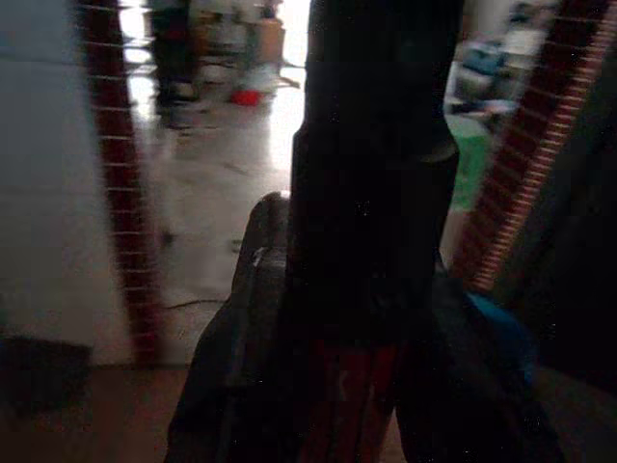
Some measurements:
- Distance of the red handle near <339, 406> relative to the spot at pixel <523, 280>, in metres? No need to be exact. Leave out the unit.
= 1.06
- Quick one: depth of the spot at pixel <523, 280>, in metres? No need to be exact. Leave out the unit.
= 0.98
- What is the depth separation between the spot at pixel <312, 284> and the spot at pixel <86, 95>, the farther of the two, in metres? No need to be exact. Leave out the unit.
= 0.52
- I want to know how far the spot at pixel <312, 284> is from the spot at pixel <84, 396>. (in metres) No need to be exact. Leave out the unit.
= 0.99
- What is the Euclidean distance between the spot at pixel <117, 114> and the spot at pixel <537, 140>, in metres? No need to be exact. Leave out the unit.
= 0.81
